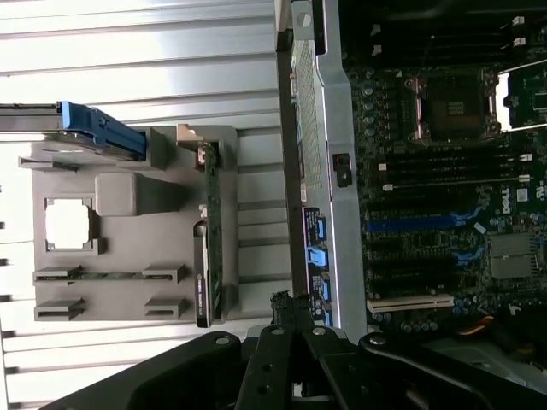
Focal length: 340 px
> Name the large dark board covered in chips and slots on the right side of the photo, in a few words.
A computer motherboard
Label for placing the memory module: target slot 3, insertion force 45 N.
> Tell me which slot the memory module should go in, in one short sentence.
The memory module should go in slot 3.
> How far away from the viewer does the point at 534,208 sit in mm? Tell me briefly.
Roughly 350 mm from the viewpoint.
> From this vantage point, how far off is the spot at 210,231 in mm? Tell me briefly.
Looks like 291 mm.
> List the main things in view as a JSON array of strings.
["computer motherboard", "metal computer case", "grey parts holder", "green circuit board", "square silver-topped chip", "black gripper", "ridged metallic surface"]
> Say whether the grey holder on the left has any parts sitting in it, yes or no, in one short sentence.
Yes, the grey holder has parts sitting in it.
